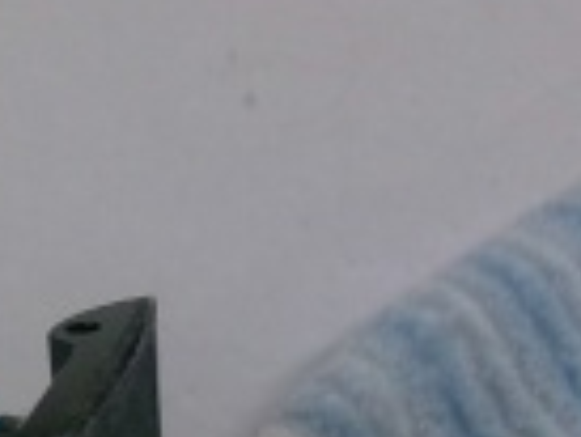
1. Depth reading at the surface at 61,91?
(A) 260 mm
(B) 169 mm
(B)
2. Depth reading at the surface at 2,205?
(A) 316 mm
(B) 217 mm
(C) 460 mm
(D) 149 mm
(D)
3. Depth reading at the surface at 86,290?
(A) 92 mm
(B) 141 mm
(C) 39 mm
(D) 60 mm
(B)
4. Depth reading at the surface at 523,120?
(A) 185 mm
(B) 276 mm
(A)
